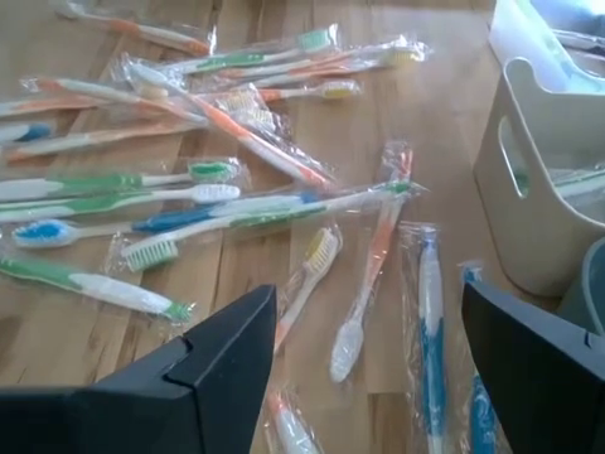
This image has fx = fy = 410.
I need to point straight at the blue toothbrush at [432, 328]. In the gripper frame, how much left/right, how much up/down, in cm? 4.2 centimetres to the right; 7.7 centimetres down
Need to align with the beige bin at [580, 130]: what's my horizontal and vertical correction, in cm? 17.0 centimetres to the right; 1.6 centimetres up
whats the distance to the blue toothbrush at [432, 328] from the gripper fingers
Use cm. 13.2 centimetres
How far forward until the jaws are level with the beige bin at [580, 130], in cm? 21.4 centimetres
